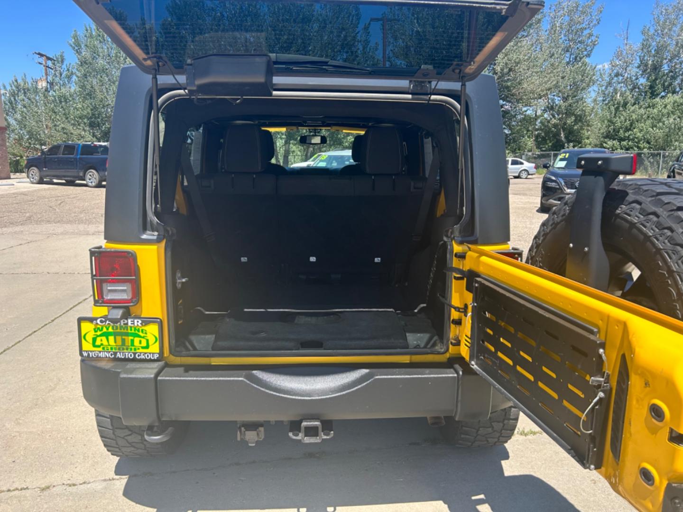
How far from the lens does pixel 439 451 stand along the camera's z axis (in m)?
3.23

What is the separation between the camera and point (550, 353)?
6.14 ft

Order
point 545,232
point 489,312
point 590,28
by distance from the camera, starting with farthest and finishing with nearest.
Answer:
point 590,28 → point 545,232 → point 489,312

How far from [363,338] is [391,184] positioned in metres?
1.40

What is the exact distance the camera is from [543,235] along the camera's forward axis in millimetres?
2912

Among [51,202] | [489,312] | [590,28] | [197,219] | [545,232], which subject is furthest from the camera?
[590,28]

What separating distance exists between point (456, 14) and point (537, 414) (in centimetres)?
162

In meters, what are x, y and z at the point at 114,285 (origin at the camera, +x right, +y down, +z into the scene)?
(-1.01, 0.13, 2.47)

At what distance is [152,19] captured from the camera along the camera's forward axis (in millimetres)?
2266

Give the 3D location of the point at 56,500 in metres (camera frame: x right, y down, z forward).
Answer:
(-1.43, 1.23, 2.79)

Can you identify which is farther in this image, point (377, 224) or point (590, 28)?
point (590, 28)

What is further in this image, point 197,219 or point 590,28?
point 590,28

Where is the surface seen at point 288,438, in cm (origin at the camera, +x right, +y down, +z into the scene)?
(-32, 111, 338)

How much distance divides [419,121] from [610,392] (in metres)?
1.81

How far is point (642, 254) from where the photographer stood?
89.7 inches

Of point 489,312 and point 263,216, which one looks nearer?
point 489,312

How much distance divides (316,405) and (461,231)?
103cm

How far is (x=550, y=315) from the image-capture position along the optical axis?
185 centimetres

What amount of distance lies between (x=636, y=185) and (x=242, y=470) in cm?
245

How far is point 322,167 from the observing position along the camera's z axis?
4.60 m

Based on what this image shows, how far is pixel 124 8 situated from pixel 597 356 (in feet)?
6.80

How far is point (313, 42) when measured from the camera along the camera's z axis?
2.59 meters

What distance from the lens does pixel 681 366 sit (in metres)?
1.29
